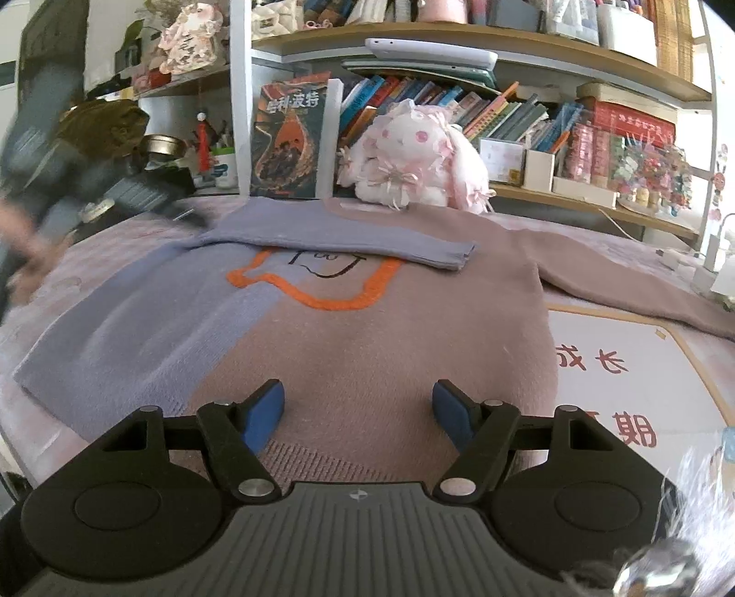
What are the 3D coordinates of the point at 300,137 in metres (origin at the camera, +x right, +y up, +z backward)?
(-0.096, 0.291, -0.535)

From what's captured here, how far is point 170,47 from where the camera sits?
1.675 ft

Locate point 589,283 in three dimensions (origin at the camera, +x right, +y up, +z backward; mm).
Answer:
(222, 23, -273)

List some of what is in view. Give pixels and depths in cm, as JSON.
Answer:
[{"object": "pink sleeve", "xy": [634, 280], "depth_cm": 29.0}, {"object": "sweater", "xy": [368, 340], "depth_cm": 17.7}, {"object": "lavender sleeve", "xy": [349, 241], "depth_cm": 32.0}, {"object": "pink-and-white plush bunny", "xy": [414, 166], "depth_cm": 46.6}, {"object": "pink tabletop", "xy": [115, 239], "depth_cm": 45.0}, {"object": "dark-covered book", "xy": [290, 138], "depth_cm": 54.6}]

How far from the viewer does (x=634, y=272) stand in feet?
1.019

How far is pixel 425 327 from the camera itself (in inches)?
7.58

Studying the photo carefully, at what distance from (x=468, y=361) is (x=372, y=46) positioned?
0.528 metres

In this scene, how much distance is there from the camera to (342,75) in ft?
1.899

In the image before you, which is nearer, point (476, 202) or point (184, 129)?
point (476, 202)

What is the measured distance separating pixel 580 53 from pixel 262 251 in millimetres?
595

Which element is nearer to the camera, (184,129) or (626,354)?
(626,354)

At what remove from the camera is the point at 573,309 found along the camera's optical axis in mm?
246

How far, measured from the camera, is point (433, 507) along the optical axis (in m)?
0.050

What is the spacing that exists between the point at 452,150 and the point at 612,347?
1.166 ft

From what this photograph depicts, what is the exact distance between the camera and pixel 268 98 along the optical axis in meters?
0.552

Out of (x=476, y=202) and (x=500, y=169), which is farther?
(x=500, y=169)

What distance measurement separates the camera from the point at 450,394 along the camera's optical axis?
0.374ft

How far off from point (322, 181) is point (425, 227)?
0.237 m
